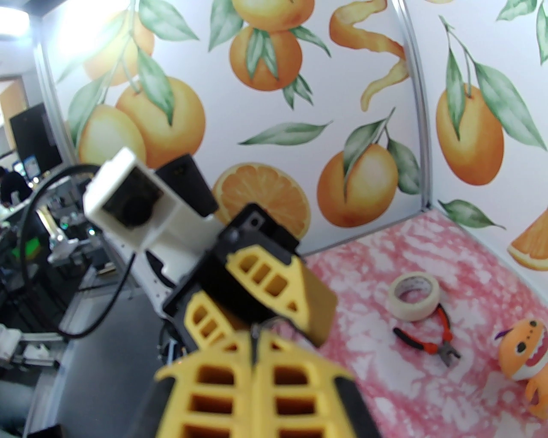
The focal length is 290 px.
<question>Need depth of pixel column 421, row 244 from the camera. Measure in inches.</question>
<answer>26.2 in.</answer>
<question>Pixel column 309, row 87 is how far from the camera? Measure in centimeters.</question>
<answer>68.1 cm.</answer>
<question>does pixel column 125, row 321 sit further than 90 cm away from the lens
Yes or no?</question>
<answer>No.</answer>
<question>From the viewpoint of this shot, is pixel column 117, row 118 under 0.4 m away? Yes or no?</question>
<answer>No.</answer>
